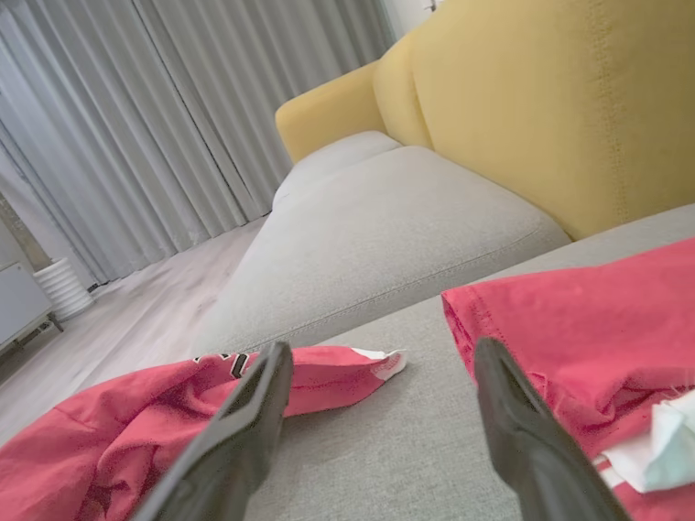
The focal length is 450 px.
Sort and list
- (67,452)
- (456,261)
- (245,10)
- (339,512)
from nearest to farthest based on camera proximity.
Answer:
(339,512), (67,452), (456,261), (245,10)

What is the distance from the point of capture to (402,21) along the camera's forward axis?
2830mm

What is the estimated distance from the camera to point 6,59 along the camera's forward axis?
3346 mm

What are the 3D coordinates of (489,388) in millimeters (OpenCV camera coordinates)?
(28, 26, 86)

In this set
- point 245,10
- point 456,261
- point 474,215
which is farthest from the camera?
point 245,10

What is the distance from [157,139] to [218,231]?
0.768m

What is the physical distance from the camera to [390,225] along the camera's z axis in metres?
0.689

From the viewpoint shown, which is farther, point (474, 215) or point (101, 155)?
point (101, 155)

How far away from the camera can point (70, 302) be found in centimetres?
306.0

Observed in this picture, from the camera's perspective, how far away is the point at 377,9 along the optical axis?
3.318 metres

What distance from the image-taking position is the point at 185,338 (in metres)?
1.780

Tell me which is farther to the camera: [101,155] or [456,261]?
[101,155]

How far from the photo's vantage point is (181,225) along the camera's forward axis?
3709 millimetres

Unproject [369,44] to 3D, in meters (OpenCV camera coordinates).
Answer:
(0.164, -1.507, 3.379)

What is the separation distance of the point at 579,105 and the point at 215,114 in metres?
3.334

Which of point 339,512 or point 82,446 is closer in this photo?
point 339,512

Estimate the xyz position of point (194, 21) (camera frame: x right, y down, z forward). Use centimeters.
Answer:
(-102.4, -160.0, 332.2)

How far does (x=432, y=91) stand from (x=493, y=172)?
0.464m

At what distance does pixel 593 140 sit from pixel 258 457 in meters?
0.543

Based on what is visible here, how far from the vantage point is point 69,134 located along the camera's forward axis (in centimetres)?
349.2

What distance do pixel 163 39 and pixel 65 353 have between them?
222.4 centimetres

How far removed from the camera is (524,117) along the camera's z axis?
0.644 m

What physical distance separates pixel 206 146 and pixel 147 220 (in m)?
0.751
